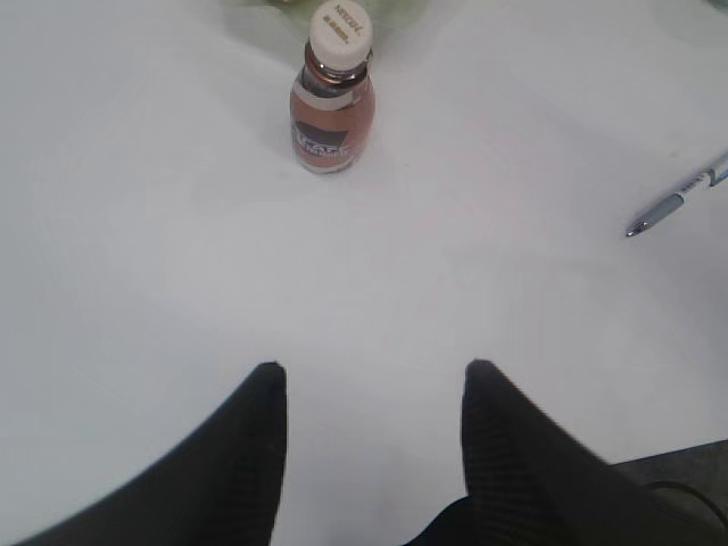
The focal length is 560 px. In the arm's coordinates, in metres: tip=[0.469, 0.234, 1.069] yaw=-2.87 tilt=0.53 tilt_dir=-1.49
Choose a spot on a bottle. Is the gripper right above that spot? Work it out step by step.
Bottle: at (332, 93)
Where the gripper would land: (321, 358)
Offset right in the picture: about -0.002 m
Offset up in the picture: about 0.154 m
Picture right, in the arm's axes = (cos(yaw), sin(yaw)) = (cos(-2.87), sin(-2.87)) = (-0.963, -0.268)
Picture up, in the arm's axes = (-sin(yaw), cos(yaw)) = (0.268, -0.963)
Move = offset right * picture right + offset up * picture up = -0.002 * (-0.963, -0.268) + 0.154 * (0.268, -0.963) = (0.043, -0.148) m
New position = tip + move = (0.469, 0.234) + (0.043, -0.148) = (0.512, 0.086) m
Length of the move = sqrt(0.043^2 + (-0.148)^2) = 0.154 m
Lined up (within 0.02 m)? 0.154 >= 0.02, so no
